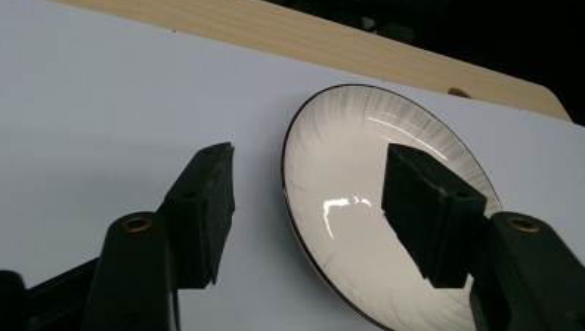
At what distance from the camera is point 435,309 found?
0.655ft

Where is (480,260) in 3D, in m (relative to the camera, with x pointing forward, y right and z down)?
(0.075, 0.044, 0.022)

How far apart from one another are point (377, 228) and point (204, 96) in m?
0.154

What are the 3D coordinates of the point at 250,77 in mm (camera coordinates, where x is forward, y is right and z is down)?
(255, -34, -70)

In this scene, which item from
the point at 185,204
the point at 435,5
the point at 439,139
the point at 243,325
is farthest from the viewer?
the point at 435,5

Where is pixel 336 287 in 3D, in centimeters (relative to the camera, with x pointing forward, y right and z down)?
(16.4, 2.2, 6.3)

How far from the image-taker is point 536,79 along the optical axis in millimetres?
1148

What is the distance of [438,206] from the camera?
79 mm

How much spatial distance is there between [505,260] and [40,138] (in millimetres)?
211

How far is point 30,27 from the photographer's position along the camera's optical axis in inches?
7.82

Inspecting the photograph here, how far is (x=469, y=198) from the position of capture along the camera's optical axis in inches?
2.97

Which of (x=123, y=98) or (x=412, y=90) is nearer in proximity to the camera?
(x=123, y=98)

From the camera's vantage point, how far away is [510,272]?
0.201ft

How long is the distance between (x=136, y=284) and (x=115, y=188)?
0.455 feet

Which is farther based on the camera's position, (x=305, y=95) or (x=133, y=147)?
(x=305, y=95)

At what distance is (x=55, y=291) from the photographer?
0.063 metres

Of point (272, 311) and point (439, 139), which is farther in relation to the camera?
point (439, 139)

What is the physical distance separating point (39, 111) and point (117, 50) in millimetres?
67

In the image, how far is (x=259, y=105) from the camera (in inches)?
9.62

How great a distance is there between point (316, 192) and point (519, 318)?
0.162 metres

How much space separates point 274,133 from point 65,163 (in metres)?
0.130

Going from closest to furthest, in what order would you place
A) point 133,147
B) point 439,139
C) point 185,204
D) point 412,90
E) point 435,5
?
point 185,204, point 133,147, point 439,139, point 412,90, point 435,5

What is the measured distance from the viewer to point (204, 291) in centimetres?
16.8
